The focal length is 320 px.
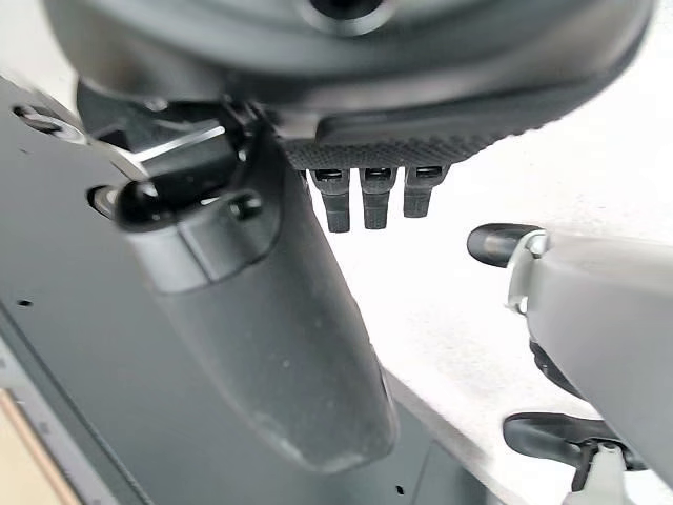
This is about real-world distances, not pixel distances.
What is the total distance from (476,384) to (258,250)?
60.0 centimetres

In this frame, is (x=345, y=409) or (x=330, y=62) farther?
(x=345, y=409)

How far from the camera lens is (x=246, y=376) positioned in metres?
0.066

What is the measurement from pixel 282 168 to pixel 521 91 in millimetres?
45

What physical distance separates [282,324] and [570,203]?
1.777ft

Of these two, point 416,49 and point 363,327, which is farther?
point 363,327

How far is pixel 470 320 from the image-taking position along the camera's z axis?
1.772 ft

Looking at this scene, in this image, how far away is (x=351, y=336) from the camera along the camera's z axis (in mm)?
79

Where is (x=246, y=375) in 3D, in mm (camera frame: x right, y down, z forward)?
(-18, 23, 65)

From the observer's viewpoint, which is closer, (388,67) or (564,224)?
(388,67)

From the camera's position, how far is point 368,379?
0.281 feet

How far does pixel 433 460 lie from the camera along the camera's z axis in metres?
0.553

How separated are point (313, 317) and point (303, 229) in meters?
0.019

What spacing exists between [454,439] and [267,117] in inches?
26.42

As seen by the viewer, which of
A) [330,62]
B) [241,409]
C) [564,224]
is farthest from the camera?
[564,224]

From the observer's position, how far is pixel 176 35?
0.041 metres

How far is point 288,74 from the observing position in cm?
4.7

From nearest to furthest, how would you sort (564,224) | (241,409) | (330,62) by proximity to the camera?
(330,62) < (241,409) < (564,224)

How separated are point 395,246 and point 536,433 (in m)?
0.383

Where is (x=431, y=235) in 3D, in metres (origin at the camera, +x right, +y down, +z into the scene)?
(0.170, -0.048, 0.547)

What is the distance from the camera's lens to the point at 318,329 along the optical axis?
0.229 ft

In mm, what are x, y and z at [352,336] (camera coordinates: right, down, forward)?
(5, 18, 79)

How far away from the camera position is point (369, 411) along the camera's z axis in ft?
0.292
